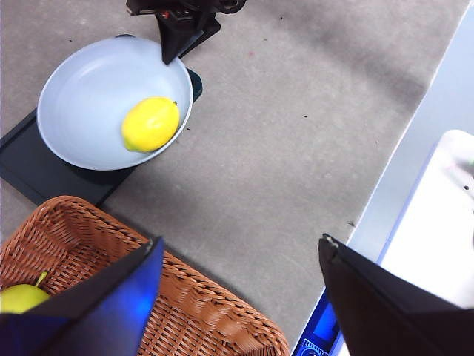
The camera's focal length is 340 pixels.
What's the grasp width for the yellow lemon located at x=150, y=123? 0.074 meters
Which of these two is further from the camera: the yellow lemon located at x=150, y=123, the green apple located at x=18, y=297? the yellow lemon
What's the camera's distance to the light blue plate located at x=81, y=89? 0.479 meters
What distance is the tray located at x=30, y=167 from the camera at? 0.433 meters
